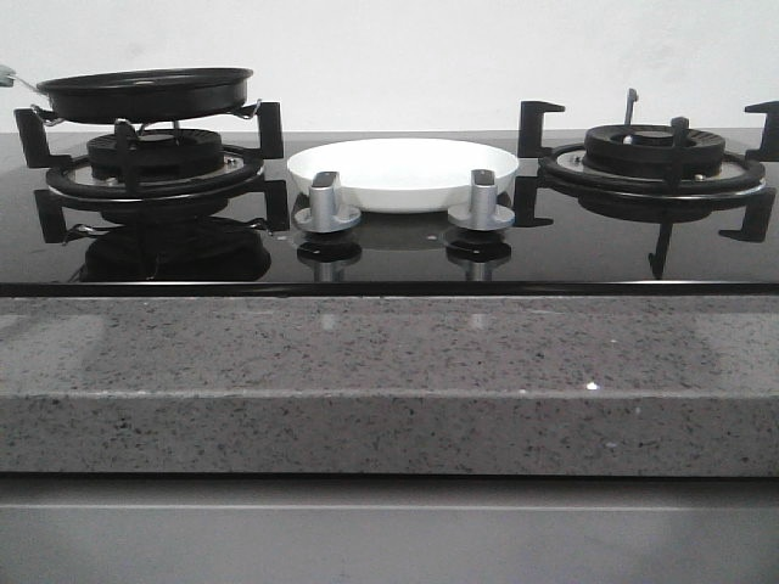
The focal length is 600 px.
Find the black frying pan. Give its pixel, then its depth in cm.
(171, 95), 43.2 cm
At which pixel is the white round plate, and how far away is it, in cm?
(366, 166), 55.8 cm
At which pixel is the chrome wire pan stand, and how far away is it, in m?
(48, 116), 0.503 m
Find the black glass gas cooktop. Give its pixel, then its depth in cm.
(328, 250), 36.0 cm
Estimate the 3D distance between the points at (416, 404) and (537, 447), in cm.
5.3
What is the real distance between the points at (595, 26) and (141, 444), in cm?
72.3
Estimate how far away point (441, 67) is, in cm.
75.6
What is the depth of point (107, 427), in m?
0.240
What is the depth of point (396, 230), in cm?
41.1
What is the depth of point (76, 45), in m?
0.759
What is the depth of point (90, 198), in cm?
45.4
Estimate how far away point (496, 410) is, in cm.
23.4
